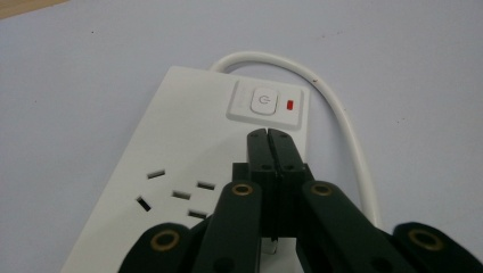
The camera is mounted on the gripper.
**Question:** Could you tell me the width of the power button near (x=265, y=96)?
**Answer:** approximately 0.012 m

